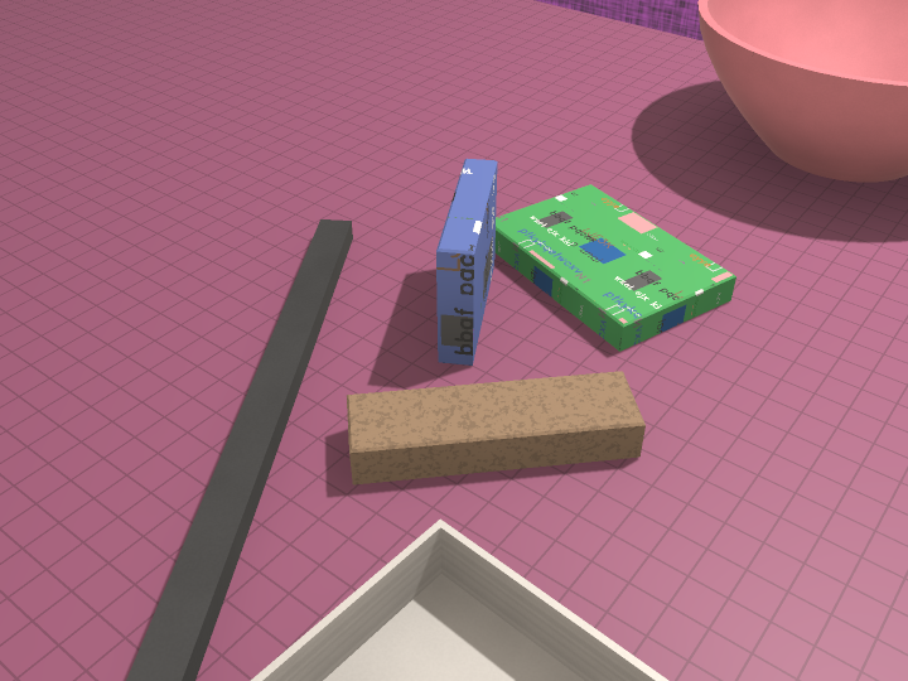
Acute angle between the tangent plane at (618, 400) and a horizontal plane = 0°
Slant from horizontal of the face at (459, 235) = 0°
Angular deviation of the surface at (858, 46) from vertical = 37°
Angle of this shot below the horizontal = 39°
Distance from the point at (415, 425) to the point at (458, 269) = 0.06 metres
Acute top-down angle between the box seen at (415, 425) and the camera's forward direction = 83°
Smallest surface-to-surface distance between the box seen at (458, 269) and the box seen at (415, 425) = 0.03 metres
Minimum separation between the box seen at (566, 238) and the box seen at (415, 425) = 0.03 metres
